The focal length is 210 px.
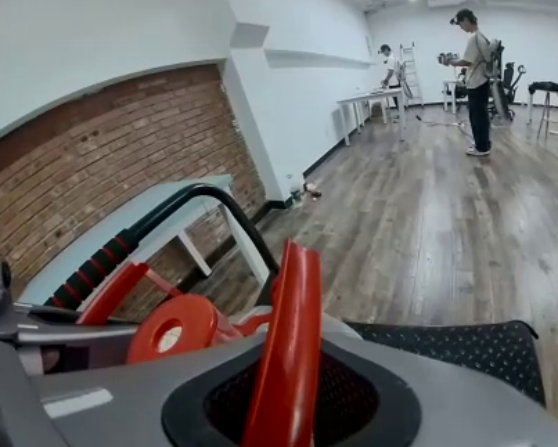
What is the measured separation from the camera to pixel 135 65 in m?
0.898

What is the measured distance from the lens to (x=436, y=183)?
59.22 inches

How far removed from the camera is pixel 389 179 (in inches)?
71.35

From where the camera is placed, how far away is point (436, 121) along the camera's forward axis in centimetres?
314.8

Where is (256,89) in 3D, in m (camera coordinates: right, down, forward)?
(-0.197, -1.101, 1.552)

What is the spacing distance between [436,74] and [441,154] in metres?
3.911

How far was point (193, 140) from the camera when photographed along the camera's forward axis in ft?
4.571

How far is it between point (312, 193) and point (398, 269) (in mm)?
1218

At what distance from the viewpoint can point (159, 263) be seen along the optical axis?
1.274 m

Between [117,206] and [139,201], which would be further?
[117,206]

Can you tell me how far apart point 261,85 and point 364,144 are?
2.031 meters

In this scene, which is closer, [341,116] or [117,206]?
[117,206]

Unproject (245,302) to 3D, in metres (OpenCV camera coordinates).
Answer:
(-0.200, 0.461, 1.172)

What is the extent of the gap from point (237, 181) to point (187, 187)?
4.508ft

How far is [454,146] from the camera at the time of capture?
201.8cm

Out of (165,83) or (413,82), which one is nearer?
(165,83)

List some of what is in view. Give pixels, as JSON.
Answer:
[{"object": "cap", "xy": [173, 328]}, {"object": "deck", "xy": [460, 352]}]

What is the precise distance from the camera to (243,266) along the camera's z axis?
146.9cm
